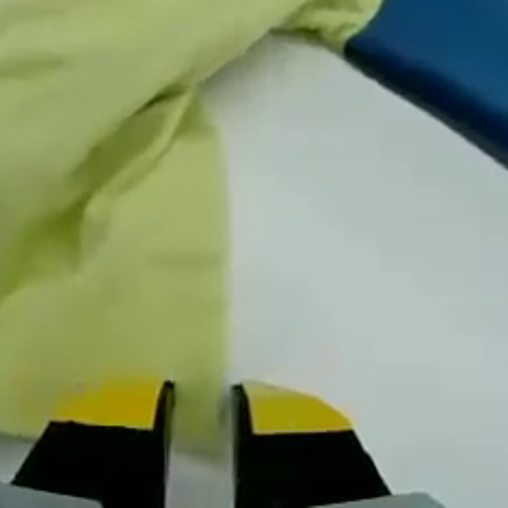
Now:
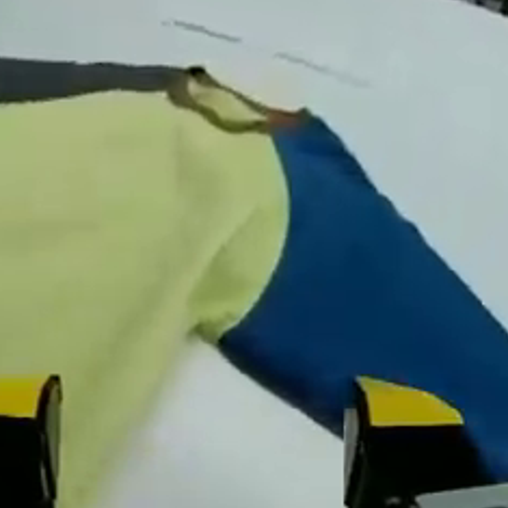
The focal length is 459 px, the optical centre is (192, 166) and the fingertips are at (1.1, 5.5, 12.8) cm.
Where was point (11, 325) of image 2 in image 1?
[101, 65]
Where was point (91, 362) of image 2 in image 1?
[206, 71]
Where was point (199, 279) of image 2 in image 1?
out of view
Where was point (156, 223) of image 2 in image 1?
out of view
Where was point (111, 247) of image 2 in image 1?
out of view
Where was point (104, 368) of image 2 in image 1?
[224, 75]
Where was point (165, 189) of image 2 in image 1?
out of view
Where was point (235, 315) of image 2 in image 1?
[355, 26]
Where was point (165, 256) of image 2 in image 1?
out of view
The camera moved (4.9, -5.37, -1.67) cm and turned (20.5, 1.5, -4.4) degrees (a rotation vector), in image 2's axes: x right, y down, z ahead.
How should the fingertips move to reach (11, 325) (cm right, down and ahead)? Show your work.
In image 1: (101, 65)
Lens distortion: too large to triangulate
Depth: about 19.3 cm
Right of the camera: about -8.4 cm
Down from the camera: about 7.4 cm
Offset = (right, down, depth) - fingertips = (-8.4, 7.4, 19.3) - (1.1, 5.5, 12.8) = (-9.5, 1.9, 6.5) cm
Between the fingers? no
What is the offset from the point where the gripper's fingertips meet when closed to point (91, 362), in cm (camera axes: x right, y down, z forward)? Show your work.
In image 1: (206, 71)
Lens distortion: large, but it mostly cancels out here
Without the rotation = (206, 71) rotated by (-20.5, -1.5, 4.4) degrees = (195, 238)
Shift in y = 238 - 362 = -124 px
Pixels from centre = 238 - 166 = 72 px
Depth = (focal length * move down - pixels from centre * move ahead) / shift = (459 * (-5.37) - 72 * (-1.67)) / (-124) = (-2464.83 - (-120.24)) / (-124) = -2344.59 / (-124) = 18.9 cm
Right of the camera: about -4.5 cm
Down from the camera: about 8.8 cm
Offset = (right, down, depth) - fingertips = (-4.5, 8.8, 18.9) - (1.1, 5.5, 12.8) = (-5.6, 3.3, 6.1) cm
Between the fingers? no
